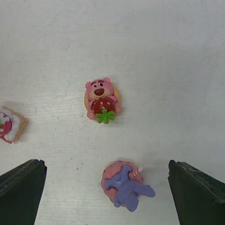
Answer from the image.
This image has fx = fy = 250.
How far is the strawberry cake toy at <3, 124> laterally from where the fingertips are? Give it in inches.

Left by 5.3 inches.

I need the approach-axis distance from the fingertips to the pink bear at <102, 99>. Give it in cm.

15.0 centimetres.

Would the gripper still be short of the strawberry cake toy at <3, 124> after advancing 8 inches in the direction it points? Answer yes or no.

No.

